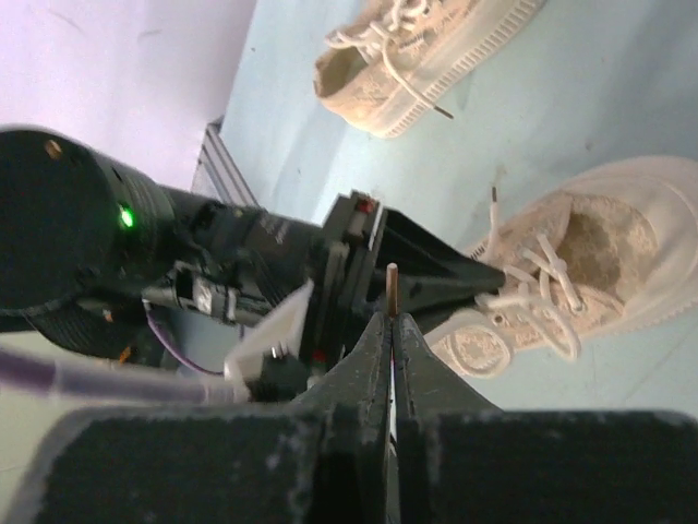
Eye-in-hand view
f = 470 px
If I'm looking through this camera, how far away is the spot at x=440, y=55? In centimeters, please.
34.9 cm
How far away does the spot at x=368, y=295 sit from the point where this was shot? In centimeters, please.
19.5 cm
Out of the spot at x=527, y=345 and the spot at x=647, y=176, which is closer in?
the spot at x=647, y=176
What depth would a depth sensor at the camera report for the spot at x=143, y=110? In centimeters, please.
76.4 cm
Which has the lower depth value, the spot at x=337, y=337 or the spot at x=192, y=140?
the spot at x=337, y=337
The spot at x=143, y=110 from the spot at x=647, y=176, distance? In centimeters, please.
74.2 cm
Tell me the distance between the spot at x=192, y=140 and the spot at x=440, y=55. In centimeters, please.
59.4 cm
